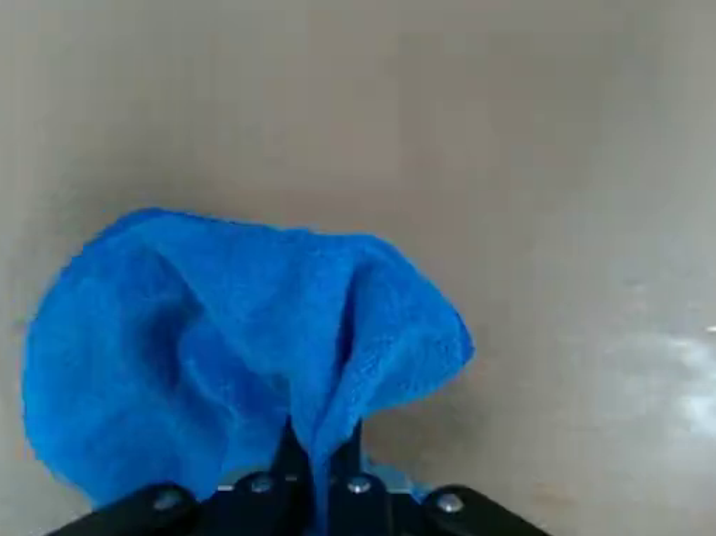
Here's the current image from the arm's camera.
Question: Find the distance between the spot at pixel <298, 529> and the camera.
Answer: about 11.5 cm

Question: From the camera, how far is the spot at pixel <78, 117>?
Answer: about 19.6 cm

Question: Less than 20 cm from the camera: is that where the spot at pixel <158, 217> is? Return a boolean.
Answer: true

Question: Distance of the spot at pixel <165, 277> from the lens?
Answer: about 16.3 cm

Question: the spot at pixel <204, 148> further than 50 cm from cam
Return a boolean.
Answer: false

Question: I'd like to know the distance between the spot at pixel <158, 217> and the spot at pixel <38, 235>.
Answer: about 6.3 cm

